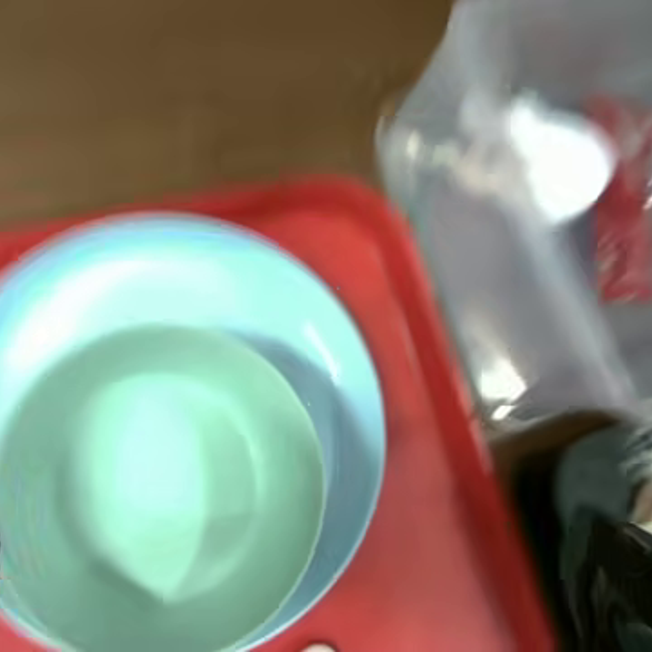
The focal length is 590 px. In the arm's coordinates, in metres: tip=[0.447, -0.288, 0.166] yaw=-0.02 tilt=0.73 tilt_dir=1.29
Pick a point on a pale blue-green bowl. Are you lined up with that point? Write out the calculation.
Pale blue-green bowl: at (153, 451)
Going straight down, the gripper lands at: (188, 497)
Gap right in the picture ≈ -0.016 m
Gap up in the picture ≈ 0.019 m
Picture right, in the arm's axes = (cos(yaw), sin(yaw)) = (cos(-0.02), sin(-0.02)) = (1.000, -0.020)
Picture up, in the arm's axes = (-sin(yaw), cos(yaw)) = (0.020, 1.000)
Move = gap right · picture right + gap up · picture up = -0.016 · (1.000, -0.020) + 0.019 · (0.020, 1.000) = (-0.016, 0.019) m
Target = tip + move = (0.447, -0.288) + (-0.016, 0.019) = (0.431, -0.269) m
Length of the move = √((-0.016)² + 0.019²) = 0.025 m
Lined up (within 0.02 m)? 0.025 ≥ 0.02, so no
